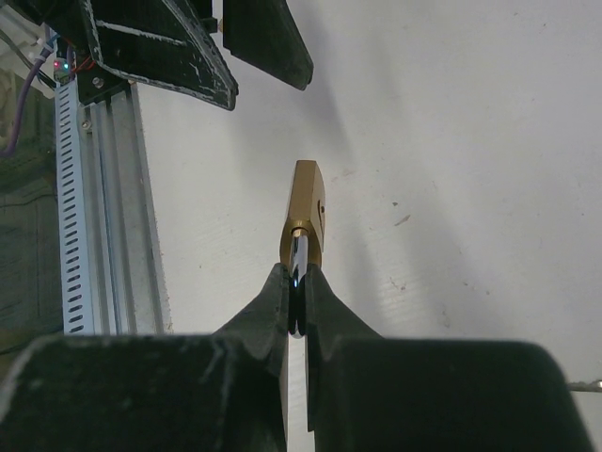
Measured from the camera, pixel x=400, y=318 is 291mm away.
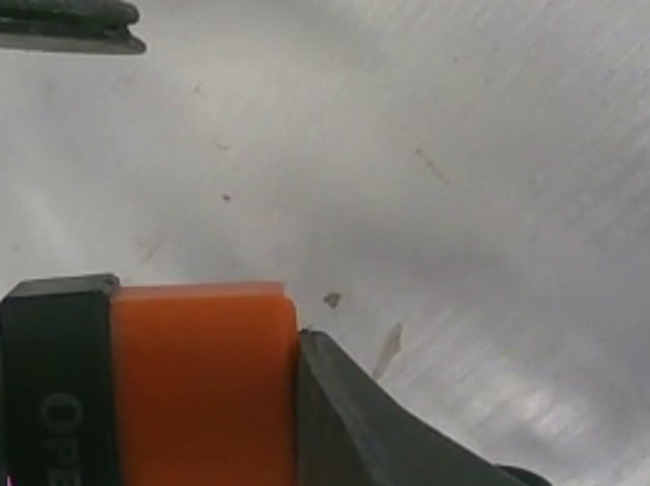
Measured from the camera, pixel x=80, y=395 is 130mm away.
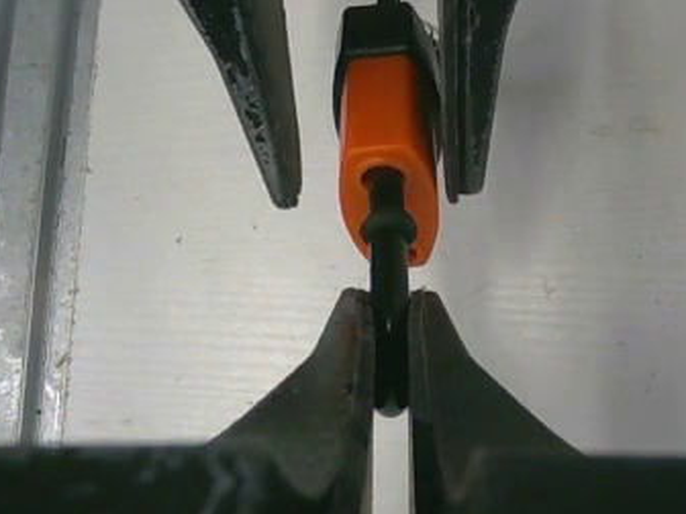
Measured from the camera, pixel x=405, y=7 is 167mm away.
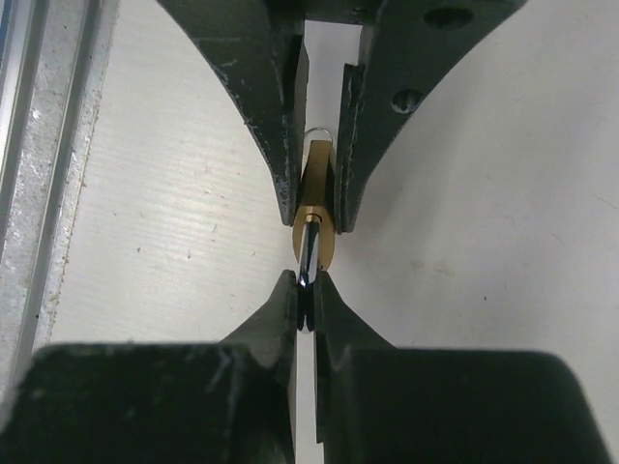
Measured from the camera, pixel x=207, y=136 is 200mm away.
